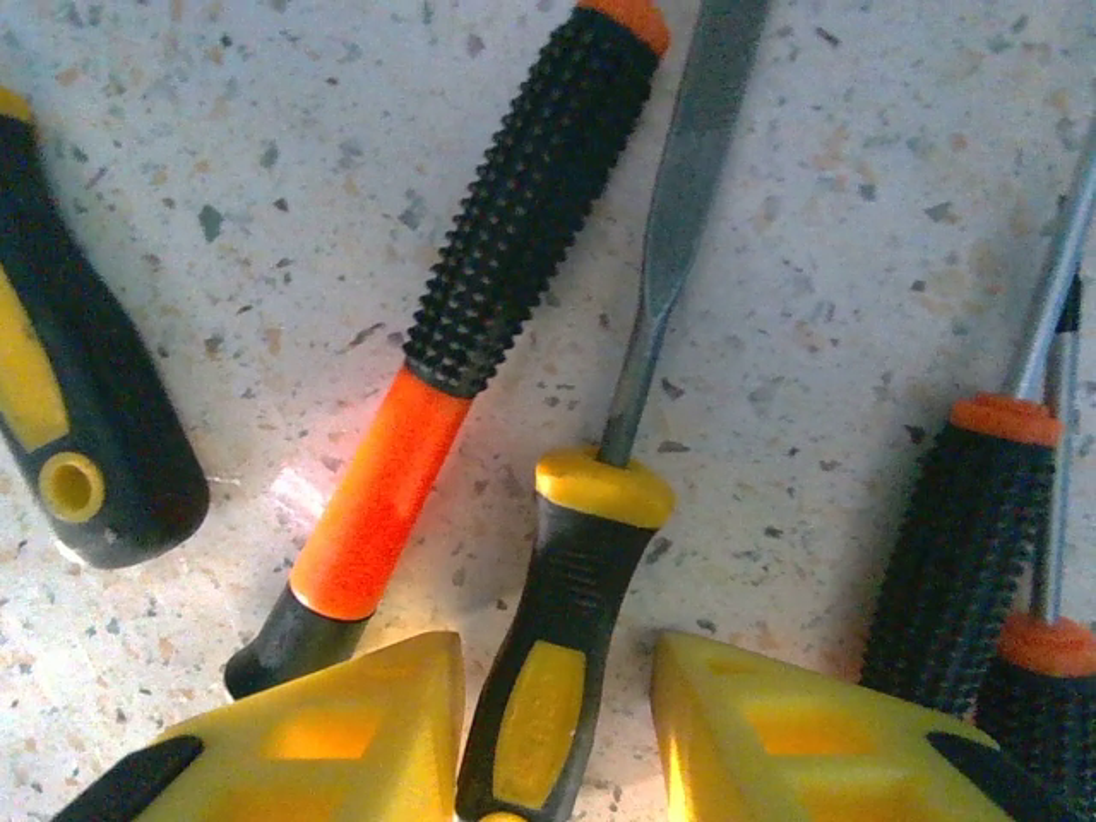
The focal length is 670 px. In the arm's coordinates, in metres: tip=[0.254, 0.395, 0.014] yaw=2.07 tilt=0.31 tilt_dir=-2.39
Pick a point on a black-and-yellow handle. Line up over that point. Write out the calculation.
Black-and-yellow handle: pixel (69, 428)
Spot straight below the gripper: (560, 666)
Error right in the picture: about -0.054 m
Error up in the picture: about 0.036 m
Picture right, in the arm's axes = (cos(yaw), sin(yaw)) = (cos(2.07), sin(2.07)) = (-0.479, 0.878)
Picture up, in the arm's axes = (-sin(yaw), cos(yaw)) = (-0.878, -0.479)
Move = error right * picture right + error up * picture up = -0.054 * (-0.479, 0.878) + 0.036 * (-0.878, -0.479) = (-0.006, -0.065) m
Target = tip + move = (0.254, 0.395) + (-0.006, -0.065) = (0.248, 0.330) m
Distance to move = sqrt((-0.006)^2 + (-0.065)^2) = 0.065 m
Lined up already (within 0.02 m)? 0.065 >= 0.02, so no
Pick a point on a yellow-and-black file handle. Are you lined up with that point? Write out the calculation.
Yellow-and-black file handle: pixel (574, 600)
Spot straight below the gripper: (560, 666)
Error right in the picture: about 0.003 m
Error up in the picture: about 0.013 m
Picture right, in the arm's axes = (cos(yaw), sin(yaw)) = (cos(2.07), sin(2.07)) = (-0.479, 0.878)
Picture up, in the arm's axes = (-sin(yaw), cos(yaw)) = (-0.878, -0.479)
Move = error right * picture right + error up * picture up = 0.003 * (-0.479, 0.878) + 0.013 * (-0.878, -0.479) = (-0.013, -0.004) m
Target = tip + move = (0.254, 0.395) + (-0.013, -0.004) = (0.241, 0.391) m
Distance to move = sqrt((-0.013)^2 + (-0.004)^2) = 0.014 m
Lined up (within 0.02 m)? 0.014 < 0.02, so yes
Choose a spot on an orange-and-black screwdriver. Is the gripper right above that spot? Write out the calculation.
Orange-and-black screwdriver: pixel (497, 257)
Spot straight below the gripper: (560, 666)
Error right in the picture: about -0.005 m
Error up in the picture: about 0.054 m
Picture right, in the arm's axes = (cos(yaw), sin(yaw)) = (cos(2.07), sin(2.07)) = (-0.479, 0.878)
Picture up, in the arm's axes = (-sin(yaw), cos(yaw)) = (-0.878, -0.479)
Move = error right * picture right + error up * picture up = -0.005 * (-0.479, 0.878) + 0.054 * (-0.878, -0.479) = (-0.045, -0.030) m
Target = tip + move = (0.254, 0.395) + (-0.045, -0.030) = (0.209, 0.365) m
Distance to move = sqrt((-0.045)^2 + (-0.030)^2) = 0.054 m
Lined up (within 0.02 m)? 0.054 >= 0.02, so no
